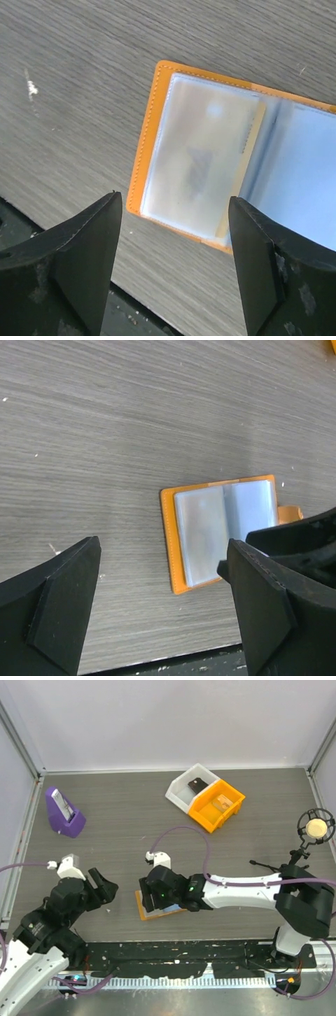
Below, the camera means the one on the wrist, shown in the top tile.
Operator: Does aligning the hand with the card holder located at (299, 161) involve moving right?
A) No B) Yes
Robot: B) Yes
